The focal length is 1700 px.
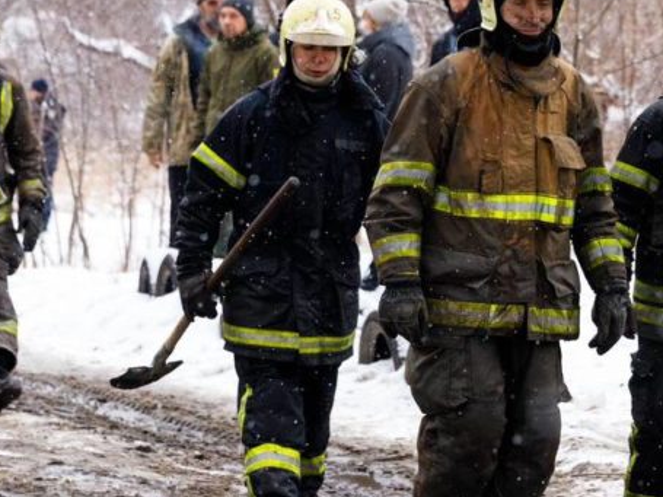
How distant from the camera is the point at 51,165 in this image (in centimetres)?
1808

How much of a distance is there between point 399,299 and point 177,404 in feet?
14.8

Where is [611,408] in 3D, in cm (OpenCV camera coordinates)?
(141, 81, 857)

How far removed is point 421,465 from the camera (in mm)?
5202

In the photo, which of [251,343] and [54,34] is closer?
[251,343]

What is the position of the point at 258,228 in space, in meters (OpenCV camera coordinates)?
(-0.25, -0.07, 5.77)

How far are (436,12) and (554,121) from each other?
418 inches

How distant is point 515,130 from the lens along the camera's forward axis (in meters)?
5.03

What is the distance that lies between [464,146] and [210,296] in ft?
4.17

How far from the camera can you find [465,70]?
508cm

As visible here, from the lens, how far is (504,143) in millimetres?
5022

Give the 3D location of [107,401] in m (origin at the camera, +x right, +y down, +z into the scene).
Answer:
(-1.23, 0.84, 9.30)

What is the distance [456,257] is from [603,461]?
2729mm

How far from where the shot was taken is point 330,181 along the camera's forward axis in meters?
5.93

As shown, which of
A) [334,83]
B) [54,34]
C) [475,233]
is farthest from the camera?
[54,34]

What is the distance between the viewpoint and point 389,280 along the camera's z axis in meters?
4.92

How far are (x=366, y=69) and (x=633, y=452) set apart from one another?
178 inches

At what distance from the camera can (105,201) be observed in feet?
70.8

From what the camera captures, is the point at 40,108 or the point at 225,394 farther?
the point at 40,108

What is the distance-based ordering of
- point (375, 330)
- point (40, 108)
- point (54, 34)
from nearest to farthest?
point (375, 330) → point (40, 108) → point (54, 34)

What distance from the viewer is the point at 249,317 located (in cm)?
588

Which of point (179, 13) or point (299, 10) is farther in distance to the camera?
point (179, 13)

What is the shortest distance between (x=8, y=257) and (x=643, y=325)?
13.1 feet
